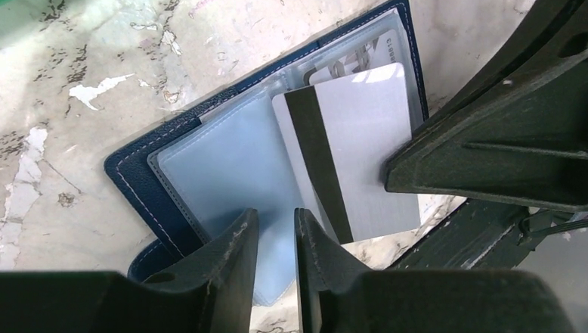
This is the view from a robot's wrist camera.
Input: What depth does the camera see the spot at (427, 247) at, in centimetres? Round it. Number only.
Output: 25
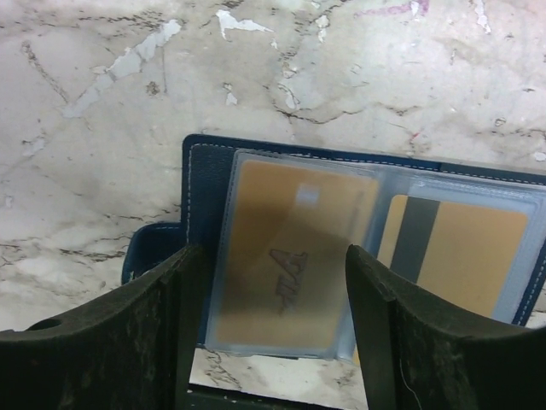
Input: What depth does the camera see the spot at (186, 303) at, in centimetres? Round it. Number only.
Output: 12
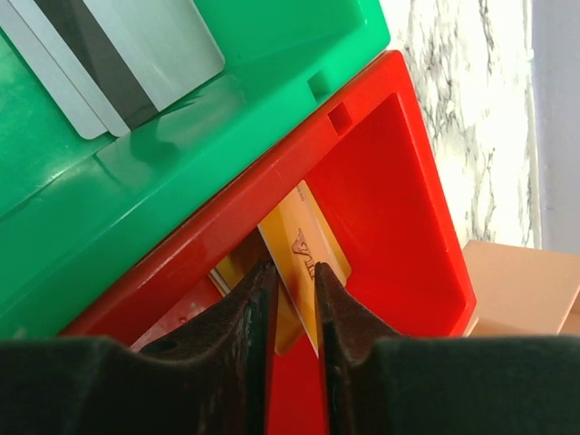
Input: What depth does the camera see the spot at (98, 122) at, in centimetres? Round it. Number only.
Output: 14
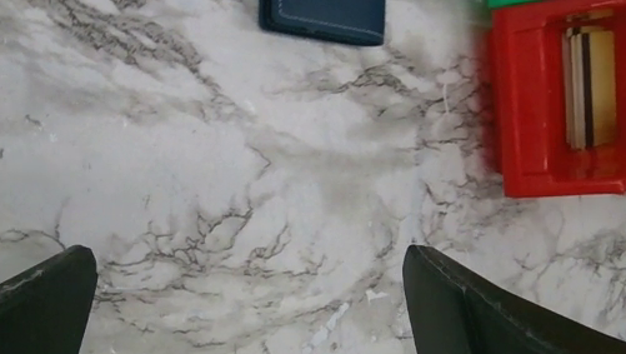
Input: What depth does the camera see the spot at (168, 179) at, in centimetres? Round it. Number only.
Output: 25
